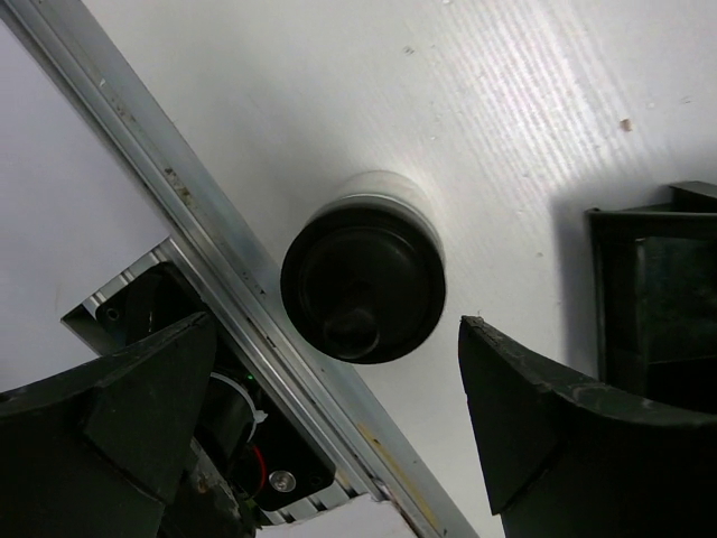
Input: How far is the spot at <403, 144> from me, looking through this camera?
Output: about 245 millimetres
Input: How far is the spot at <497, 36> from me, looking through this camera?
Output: about 221 millimetres
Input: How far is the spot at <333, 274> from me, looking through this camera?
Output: about 156 millimetres
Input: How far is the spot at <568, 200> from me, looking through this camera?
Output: about 243 millimetres
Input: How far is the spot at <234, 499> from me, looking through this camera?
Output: about 216 millimetres
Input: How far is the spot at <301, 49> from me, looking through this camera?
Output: about 235 millimetres
